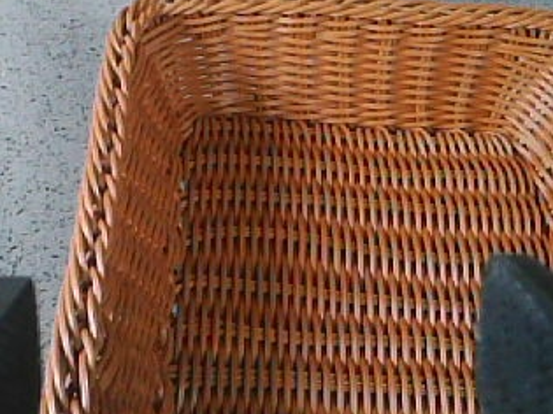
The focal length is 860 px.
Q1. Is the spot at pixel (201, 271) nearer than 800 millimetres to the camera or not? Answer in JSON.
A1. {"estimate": true}

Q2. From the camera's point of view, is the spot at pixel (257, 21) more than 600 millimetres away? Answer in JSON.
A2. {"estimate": false}

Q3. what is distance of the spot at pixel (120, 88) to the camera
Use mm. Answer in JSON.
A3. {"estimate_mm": 366}

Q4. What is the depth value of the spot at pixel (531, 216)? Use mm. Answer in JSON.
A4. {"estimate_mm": 412}

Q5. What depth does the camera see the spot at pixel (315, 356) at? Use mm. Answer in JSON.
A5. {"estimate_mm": 358}

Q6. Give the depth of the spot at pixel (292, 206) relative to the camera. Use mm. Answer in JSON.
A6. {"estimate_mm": 403}

